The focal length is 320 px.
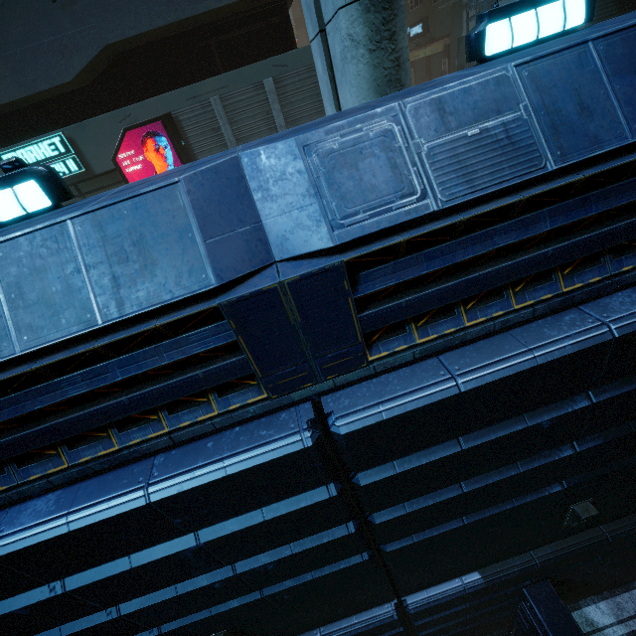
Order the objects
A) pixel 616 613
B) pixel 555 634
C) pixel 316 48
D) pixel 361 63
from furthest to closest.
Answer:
pixel 616 613
pixel 555 634
pixel 316 48
pixel 361 63

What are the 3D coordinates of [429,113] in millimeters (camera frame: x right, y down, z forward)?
(889, -1623, 2527)

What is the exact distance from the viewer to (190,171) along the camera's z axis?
262 cm

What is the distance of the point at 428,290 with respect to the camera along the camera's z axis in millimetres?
2789

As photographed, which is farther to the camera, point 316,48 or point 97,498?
point 316,48

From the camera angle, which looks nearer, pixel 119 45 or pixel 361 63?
pixel 361 63

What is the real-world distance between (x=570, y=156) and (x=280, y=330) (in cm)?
269

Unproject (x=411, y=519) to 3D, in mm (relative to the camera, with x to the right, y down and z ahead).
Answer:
(1199, 2568, 4059)

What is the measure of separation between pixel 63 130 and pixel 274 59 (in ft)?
24.0

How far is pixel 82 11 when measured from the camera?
9094 mm

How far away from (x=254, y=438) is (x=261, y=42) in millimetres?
13698

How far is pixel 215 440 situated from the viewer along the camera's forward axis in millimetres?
3105

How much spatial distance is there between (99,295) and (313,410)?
2071 mm

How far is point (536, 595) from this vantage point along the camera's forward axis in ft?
21.6

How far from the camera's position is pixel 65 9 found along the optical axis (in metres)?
9.01

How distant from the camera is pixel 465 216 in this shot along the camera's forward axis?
8.11 feet

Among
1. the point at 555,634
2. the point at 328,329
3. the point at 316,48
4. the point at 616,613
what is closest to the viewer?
the point at 328,329

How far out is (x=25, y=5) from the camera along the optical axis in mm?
8828

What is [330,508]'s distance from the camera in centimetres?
352

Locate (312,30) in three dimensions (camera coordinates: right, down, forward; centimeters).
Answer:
(-8, -430, 475)

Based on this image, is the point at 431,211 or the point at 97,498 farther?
the point at 97,498

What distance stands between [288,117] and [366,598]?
1365 cm

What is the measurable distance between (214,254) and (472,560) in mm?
7141
